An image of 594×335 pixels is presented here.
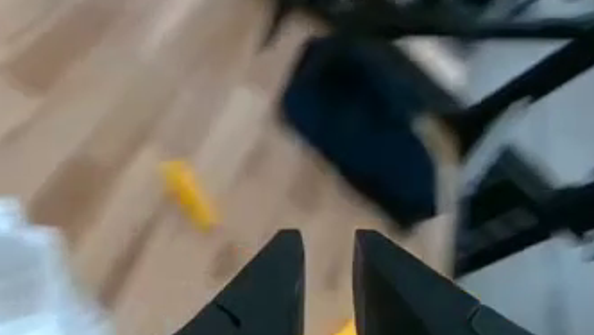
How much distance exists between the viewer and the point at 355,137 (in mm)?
643

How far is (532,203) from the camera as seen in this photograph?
89.8cm

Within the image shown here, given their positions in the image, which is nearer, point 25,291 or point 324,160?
point 25,291

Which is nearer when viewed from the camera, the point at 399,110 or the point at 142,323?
the point at 142,323

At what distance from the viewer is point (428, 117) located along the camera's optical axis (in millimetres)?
821

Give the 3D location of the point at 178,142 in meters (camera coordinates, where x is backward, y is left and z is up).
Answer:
(-0.515, 0.106, 0.022)

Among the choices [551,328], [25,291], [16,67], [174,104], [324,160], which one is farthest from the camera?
[551,328]

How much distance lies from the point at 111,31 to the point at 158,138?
11.4 centimetres

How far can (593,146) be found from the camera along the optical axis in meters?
3.709

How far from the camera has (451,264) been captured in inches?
27.04

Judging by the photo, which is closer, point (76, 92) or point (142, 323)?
point (142, 323)

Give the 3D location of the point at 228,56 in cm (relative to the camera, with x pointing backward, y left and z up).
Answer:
(-61.5, 7.4, 11.8)

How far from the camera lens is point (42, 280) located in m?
0.355

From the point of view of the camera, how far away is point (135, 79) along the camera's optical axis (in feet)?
1.699

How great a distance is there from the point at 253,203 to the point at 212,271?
0.285 feet

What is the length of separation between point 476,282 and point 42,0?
218.3 centimetres

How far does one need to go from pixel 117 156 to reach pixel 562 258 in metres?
2.944

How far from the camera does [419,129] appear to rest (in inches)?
27.13

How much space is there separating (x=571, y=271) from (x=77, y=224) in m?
2.995

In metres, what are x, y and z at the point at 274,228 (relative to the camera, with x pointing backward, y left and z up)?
(-0.537, 0.021, -0.056)

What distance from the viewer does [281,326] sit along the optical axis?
69 millimetres

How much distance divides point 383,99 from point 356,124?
0.045m

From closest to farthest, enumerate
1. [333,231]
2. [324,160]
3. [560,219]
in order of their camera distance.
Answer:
[333,231] → [324,160] → [560,219]
